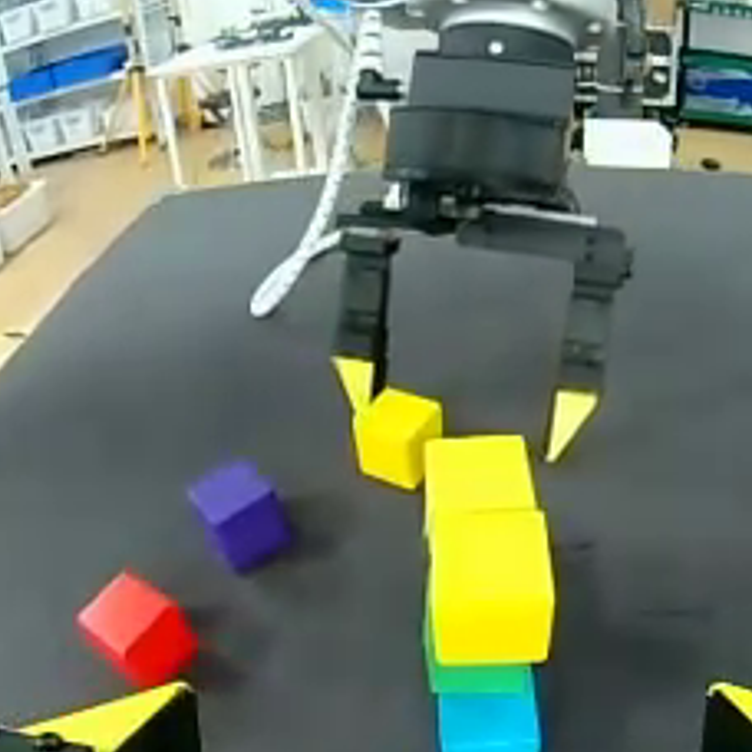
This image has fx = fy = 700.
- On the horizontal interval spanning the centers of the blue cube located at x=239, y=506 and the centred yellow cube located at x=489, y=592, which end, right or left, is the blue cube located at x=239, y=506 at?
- left
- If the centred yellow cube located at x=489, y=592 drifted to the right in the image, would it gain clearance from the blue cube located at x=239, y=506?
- yes
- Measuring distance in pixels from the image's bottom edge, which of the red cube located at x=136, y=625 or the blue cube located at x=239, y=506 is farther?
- the blue cube
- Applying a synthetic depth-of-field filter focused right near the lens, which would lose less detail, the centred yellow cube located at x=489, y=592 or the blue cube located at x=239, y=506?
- the centred yellow cube
